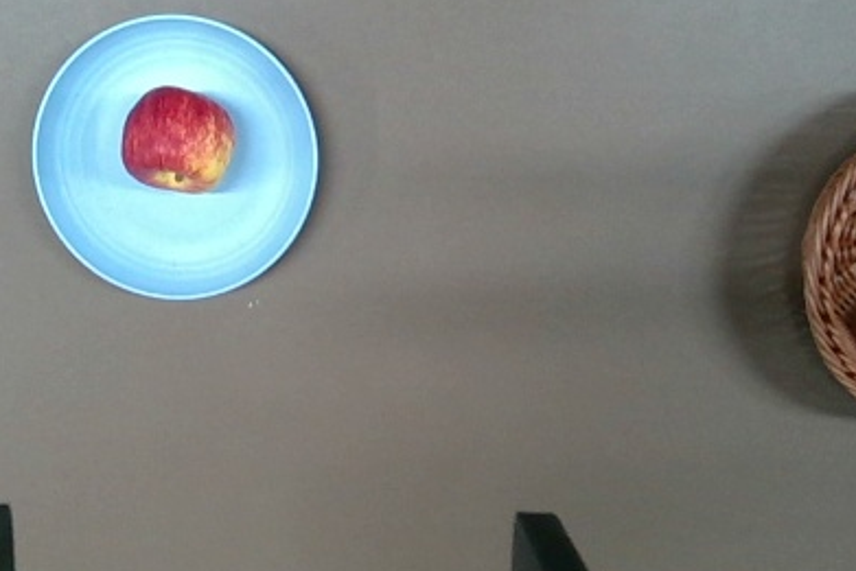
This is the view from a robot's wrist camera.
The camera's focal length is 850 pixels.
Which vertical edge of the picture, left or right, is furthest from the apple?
right
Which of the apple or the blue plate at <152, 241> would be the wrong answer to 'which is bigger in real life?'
the apple
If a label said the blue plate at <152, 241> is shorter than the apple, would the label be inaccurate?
yes
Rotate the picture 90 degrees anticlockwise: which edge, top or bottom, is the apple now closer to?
bottom
